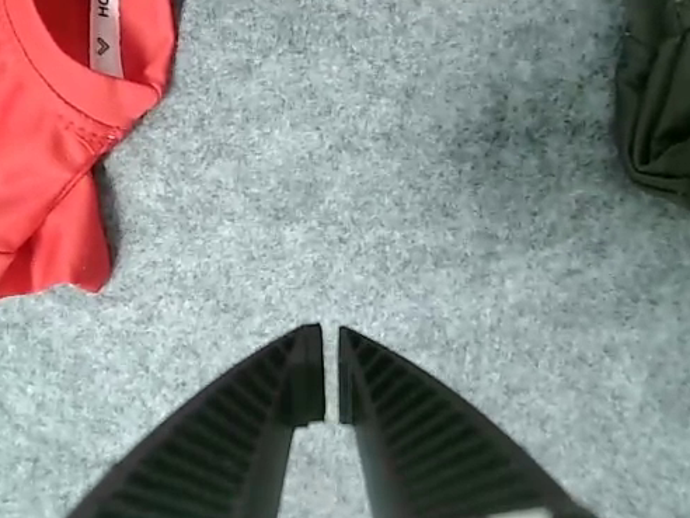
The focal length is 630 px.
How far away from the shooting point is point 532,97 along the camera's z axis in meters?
0.18

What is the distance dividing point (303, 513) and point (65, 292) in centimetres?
11.2

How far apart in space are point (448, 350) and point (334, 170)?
2.63 inches

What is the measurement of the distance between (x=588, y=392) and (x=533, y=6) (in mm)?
116

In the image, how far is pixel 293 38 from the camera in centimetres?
19.1

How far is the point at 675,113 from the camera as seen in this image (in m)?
0.16

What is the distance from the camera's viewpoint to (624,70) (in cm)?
17.1

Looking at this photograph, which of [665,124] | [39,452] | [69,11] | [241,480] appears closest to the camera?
[241,480]

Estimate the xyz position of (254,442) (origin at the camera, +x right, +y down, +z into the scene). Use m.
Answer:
(-0.014, 0.028, 0.098)

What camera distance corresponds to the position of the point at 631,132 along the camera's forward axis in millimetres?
170

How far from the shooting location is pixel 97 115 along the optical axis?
7.48 inches

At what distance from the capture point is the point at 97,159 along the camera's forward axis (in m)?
0.20

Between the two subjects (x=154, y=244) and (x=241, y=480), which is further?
(x=154, y=244)

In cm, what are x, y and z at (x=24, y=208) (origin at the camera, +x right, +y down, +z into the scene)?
(-10.0, -1.6, 20.0)

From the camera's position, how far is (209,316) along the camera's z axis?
0.21 metres

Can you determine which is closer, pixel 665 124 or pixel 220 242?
pixel 665 124

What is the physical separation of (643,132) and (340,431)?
130mm
